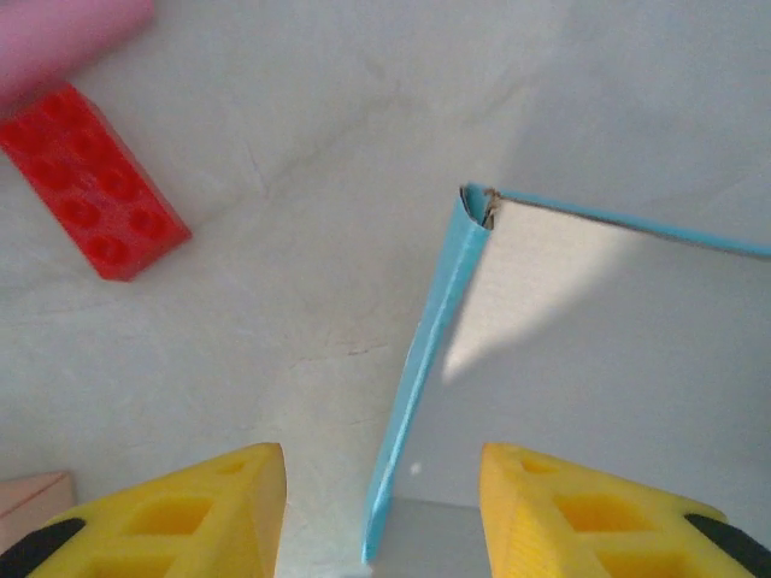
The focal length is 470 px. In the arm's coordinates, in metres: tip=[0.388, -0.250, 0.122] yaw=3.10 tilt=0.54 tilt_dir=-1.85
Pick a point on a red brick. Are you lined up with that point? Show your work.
Red brick: at (90, 181)
Where the gripper would land: (347, 397)
Error right in the image ≈ -0.089 m
Error up in the image ≈ 0.078 m
Image right, in the arm's axes = (cos(yaw), sin(yaw)) = (cos(3.10), sin(3.10)) = (-0.999, 0.042)
Image up, in the arm's axes = (-sin(yaw), cos(yaw)) = (-0.042, -0.999)
Move = error right · image right + error up · image up = -0.089 · (-0.999, 0.042) + 0.078 · (-0.042, -0.999) = (0.086, -0.082) m
Target = tip + move = (0.388, -0.250) + (0.086, -0.082) = (0.474, -0.332) m
Length of the move = √(0.086² + (-0.082)²) = 0.119 m
Lined up (within 0.02 m)? 0.119 ≥ 0.02, so no
